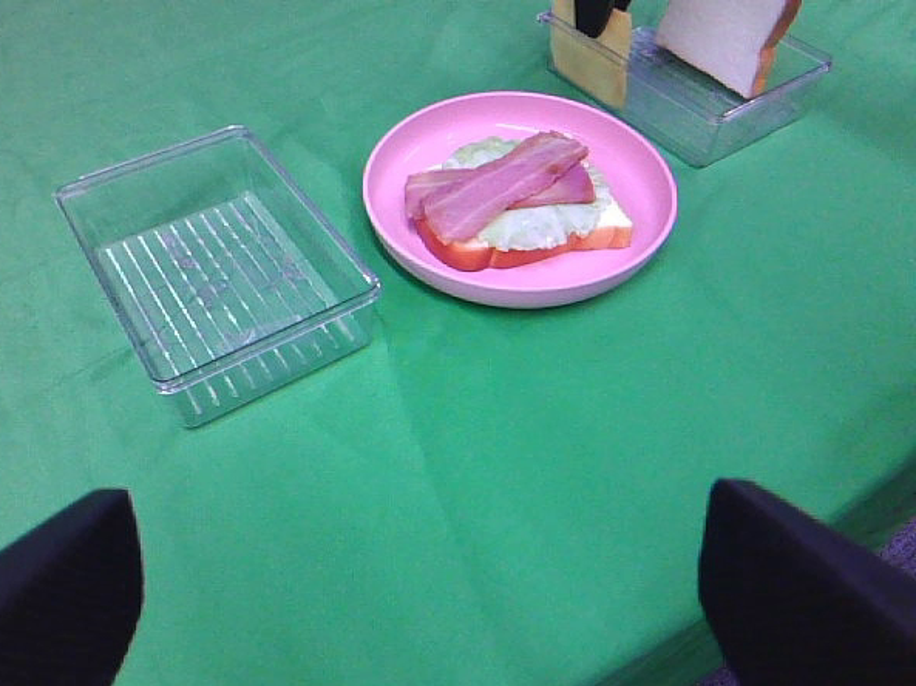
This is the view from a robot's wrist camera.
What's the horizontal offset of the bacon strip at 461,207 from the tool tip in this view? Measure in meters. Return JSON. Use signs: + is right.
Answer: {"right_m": 0.033}
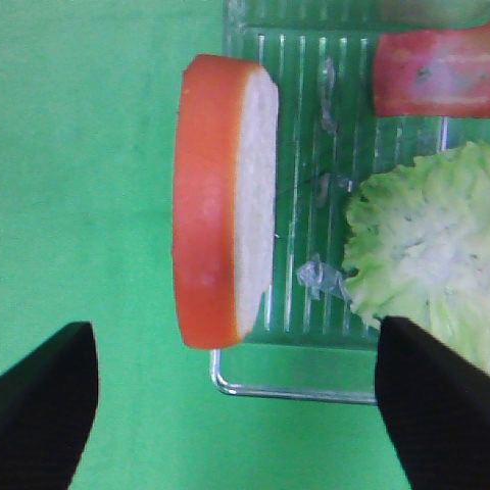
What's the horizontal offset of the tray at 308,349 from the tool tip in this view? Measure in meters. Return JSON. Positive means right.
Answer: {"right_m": 0.044}
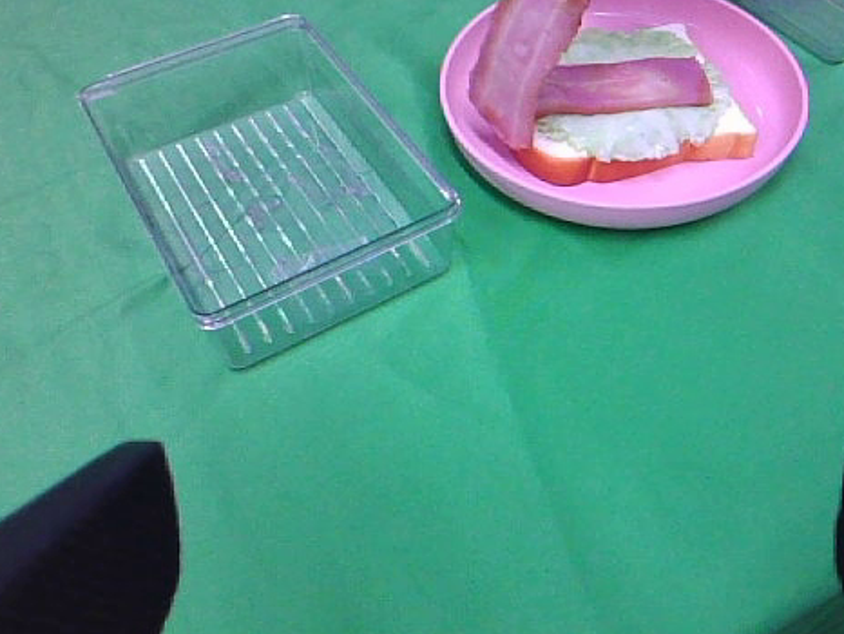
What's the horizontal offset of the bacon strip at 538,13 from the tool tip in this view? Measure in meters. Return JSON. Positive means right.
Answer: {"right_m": 0.021}
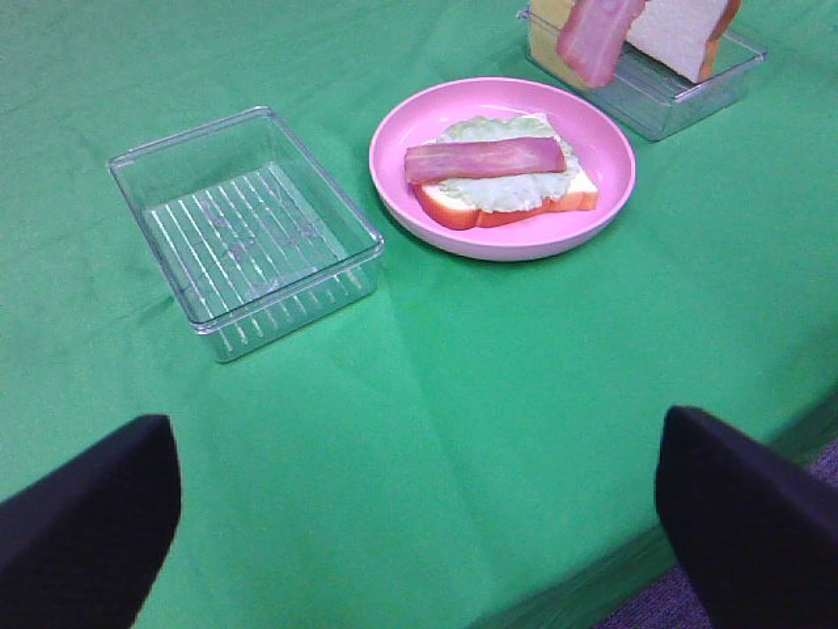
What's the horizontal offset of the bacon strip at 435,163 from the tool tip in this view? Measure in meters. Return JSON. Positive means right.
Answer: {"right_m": 0.021}
